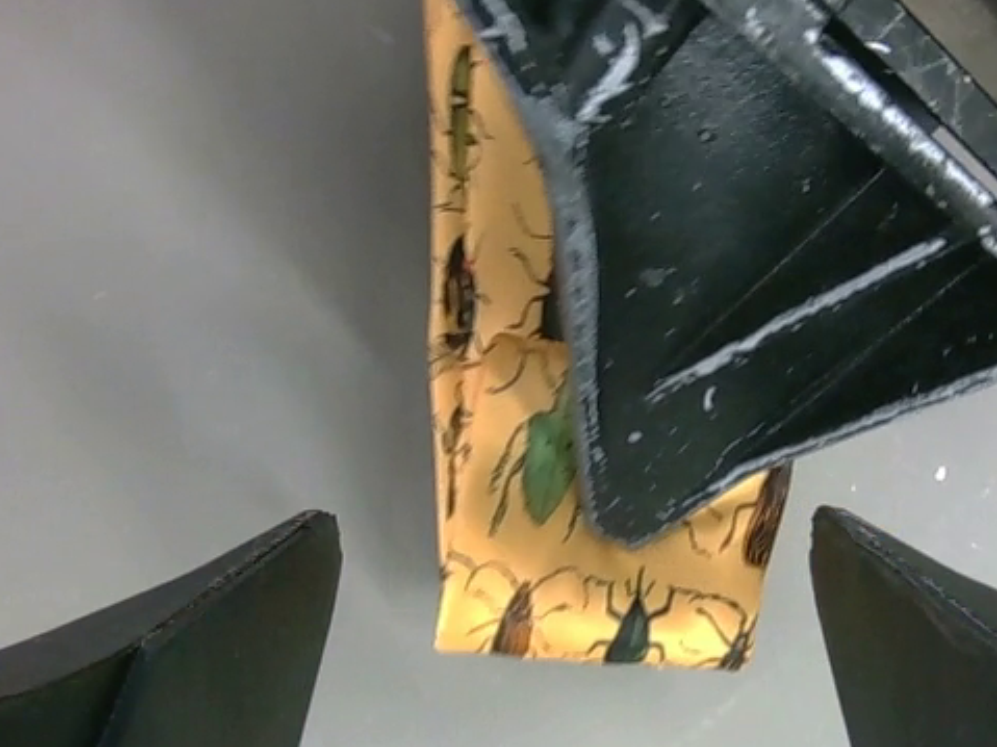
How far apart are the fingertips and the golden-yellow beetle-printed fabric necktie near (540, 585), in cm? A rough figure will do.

About 2 cm

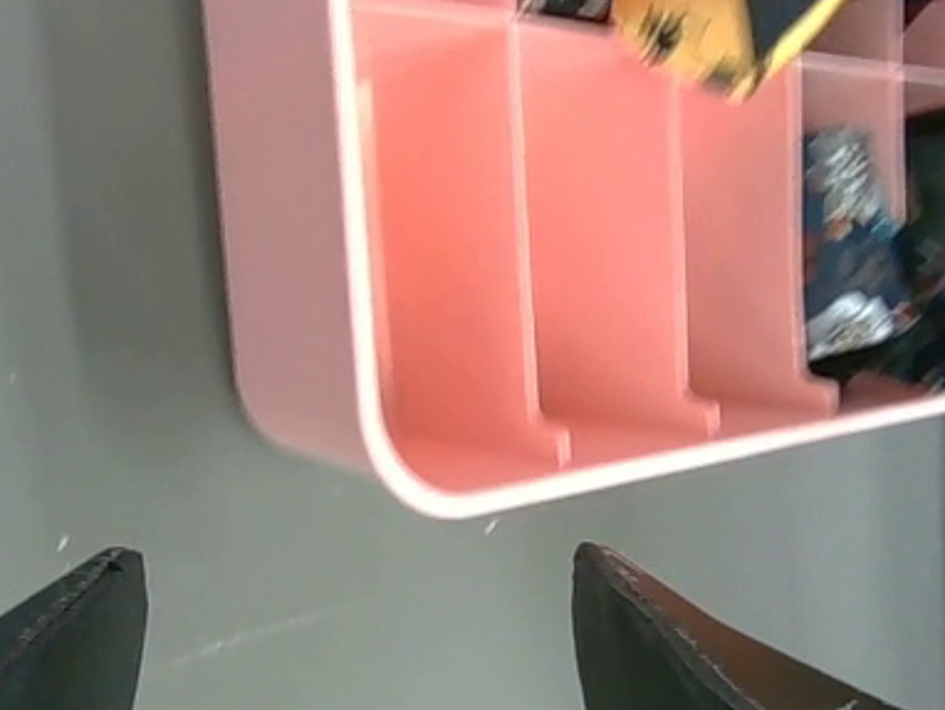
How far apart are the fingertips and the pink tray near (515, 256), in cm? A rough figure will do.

About 13 cm

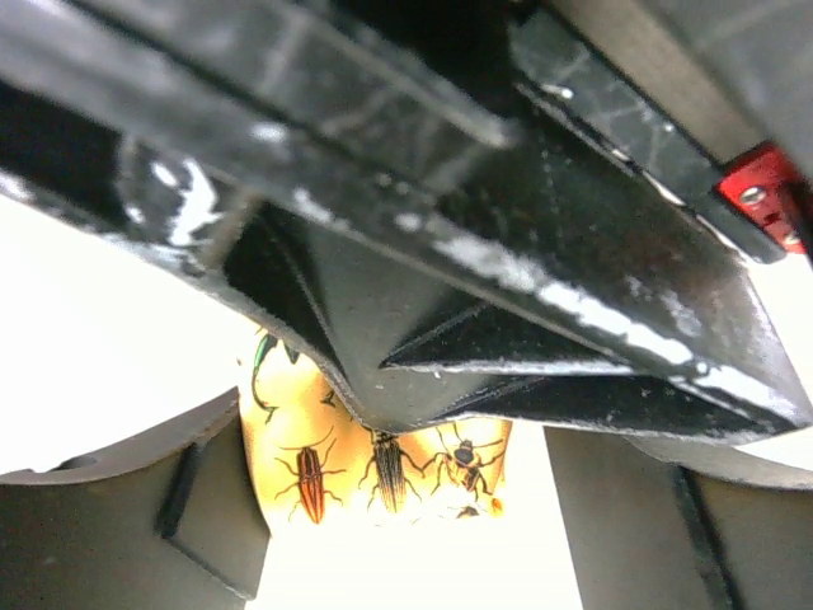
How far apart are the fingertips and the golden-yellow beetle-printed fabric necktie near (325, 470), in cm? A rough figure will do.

About 5 cm

